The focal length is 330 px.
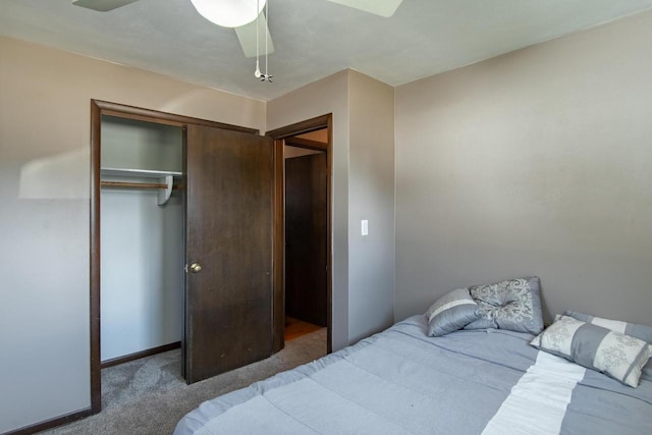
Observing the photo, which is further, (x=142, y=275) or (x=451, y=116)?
(x=142, y=275)

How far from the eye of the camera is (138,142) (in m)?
3.10

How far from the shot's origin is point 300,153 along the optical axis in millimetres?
4293

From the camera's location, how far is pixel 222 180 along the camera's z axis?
109 inches

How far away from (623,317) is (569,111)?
3.99 ft

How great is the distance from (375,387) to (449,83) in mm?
2208

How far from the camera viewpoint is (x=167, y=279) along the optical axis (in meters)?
3.32

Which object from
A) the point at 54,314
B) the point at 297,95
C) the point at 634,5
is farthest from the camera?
the point at 297,95

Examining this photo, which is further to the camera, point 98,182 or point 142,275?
point 142,275

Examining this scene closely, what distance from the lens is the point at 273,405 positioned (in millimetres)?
1255

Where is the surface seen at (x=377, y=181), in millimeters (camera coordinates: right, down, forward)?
(423, -293, 2688)

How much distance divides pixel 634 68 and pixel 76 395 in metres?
3.95

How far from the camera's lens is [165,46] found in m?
2.14

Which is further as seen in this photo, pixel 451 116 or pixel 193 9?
pixel 451 116

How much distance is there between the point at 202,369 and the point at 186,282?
725 mm

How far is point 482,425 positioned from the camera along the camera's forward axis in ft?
3.78

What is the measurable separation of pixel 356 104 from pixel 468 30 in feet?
2.84

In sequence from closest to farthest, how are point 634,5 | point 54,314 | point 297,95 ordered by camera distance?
point 634,5 < point 54,314 < point 297,95

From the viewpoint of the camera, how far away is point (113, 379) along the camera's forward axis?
8.96ft

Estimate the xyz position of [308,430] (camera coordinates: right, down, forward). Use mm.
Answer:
(-61, 731, 1121)

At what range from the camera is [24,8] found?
5.74ft

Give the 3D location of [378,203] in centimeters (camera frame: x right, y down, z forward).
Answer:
(43, -12, 270)

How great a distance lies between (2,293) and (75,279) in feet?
1.18
